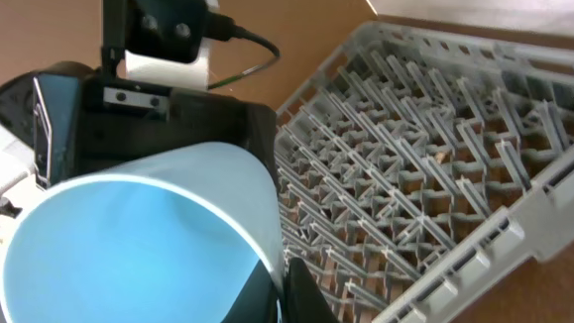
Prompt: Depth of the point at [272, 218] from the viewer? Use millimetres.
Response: approx. 102 millimetres

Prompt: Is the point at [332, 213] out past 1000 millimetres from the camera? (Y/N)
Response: N

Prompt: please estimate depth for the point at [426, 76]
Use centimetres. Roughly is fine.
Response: approx. 54 centimetres

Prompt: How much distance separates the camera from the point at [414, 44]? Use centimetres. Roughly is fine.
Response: approx. 55 centimetres

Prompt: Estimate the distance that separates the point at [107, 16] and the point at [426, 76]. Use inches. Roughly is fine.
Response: approx. 19 inches

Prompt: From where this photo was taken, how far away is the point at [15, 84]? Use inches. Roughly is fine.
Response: approx. 9 inches

